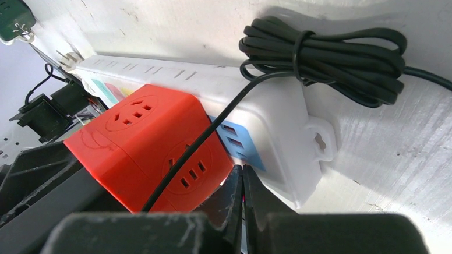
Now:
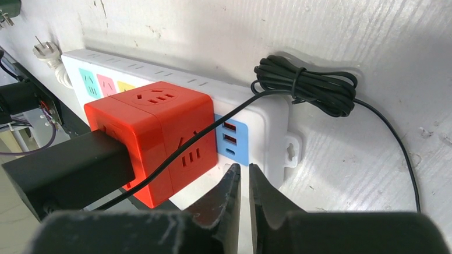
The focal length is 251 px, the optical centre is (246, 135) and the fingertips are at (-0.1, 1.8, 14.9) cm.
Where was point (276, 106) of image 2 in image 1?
[280, 92]
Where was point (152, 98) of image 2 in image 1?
[128, 117]
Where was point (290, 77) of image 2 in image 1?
[288, 51]
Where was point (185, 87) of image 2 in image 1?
[169, 86]
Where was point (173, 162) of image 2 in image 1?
[168, 190]
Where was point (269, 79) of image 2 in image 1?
[261, 57]
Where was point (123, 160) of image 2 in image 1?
[108, 202]
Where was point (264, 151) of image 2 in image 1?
[276, 152]
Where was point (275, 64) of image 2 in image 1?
[264, 33]
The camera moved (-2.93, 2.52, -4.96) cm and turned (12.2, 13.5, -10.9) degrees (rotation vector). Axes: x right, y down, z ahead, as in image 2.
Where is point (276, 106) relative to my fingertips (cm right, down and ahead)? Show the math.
Same point in image 1: (280, 92)
Lens distortion: small
With the camera's turn undone = (280, 92) rotated by (-12.2, -13.5, 10.9) degrees = (223, 147)
Shift in x = 223 - 276 = -53 px
Pixels from centre = 223 - 246 = -23 px
Depth = (focal length * move right - pixels from centre * move ahead) / shift = (251 * (-2.93) - (-23) * (-4.96)) / (-53) = (-735.43 - 114.08) / (-53) = -849.51 / (-53) = 16.0 cm
Right of the camera = (x - centre x) * depth / focal length = (276 - 246) * 16.0 / 251 = 1.9 cm
Down from the camera = (y - centre y) * depth / focal length = (106 - 135) * 16.0 / 251 = -1.8 cm
From the fingertips = (right, down, depth) - fingertips = (1.9, -1.8, 16.0) - (-0.1, 1.8, 14.9) = (2.0, -3.6, 1.1) cm
Is that point where the fingertips would close? no
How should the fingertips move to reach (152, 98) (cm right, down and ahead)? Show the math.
Same point in image 1: (128, 117)
Lens distortion: small
With the camera's turn undone = (128, 117) rotated by (-12.2, -13.5, 10.9) degrees = (47, 140)
Shift in x = 47 - 152 = -105 px
Pixels from centre = 47 - 246 = -199 px
Depth = (focal length * move right - pixels from centre * move ahead) / shift = (251 * (-2.93) - (-199) * (-4.96)) / (-105) = (-735.43 - 987.04) / (-105) = -1722.47 / (-105) = 16.4 cm
Right of the camera = (x - centre x) * depth / focal length = (152 - 246) * 16.4 / 251 = -6.1 cm
Down from the camera = (y - centre y) * depth / focal length = (98 - 135) * 16.4 / 251 = -2.4 cm
From the fingertips = (right, down, depth) - fingertips = (-6.1, -2.4, 16.4) - (-0.1, 1.8, 14.9) = (-6.0, -4.2, 1.5) cm
Is that point where the fingertips would close? no
